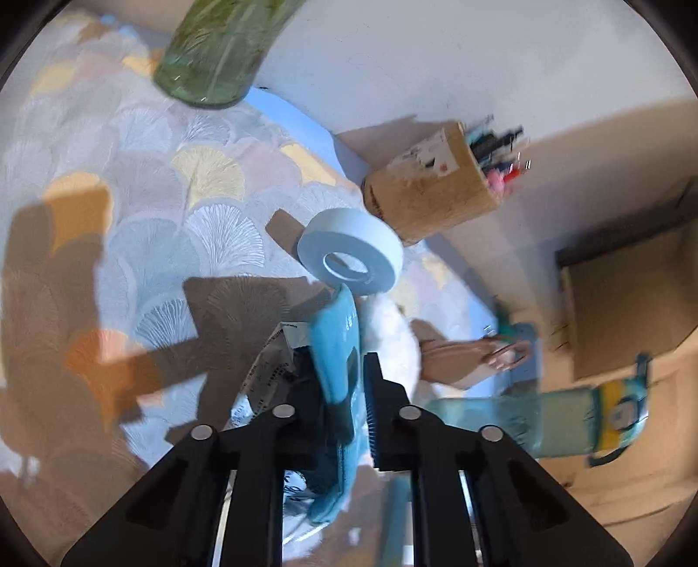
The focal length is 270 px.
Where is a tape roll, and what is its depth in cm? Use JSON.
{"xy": [349, 255], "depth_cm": 16.3}
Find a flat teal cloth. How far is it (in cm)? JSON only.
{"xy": [338, 345], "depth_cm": 10.1}
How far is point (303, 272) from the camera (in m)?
0.18
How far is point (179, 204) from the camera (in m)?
0.13
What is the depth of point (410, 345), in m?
0.17
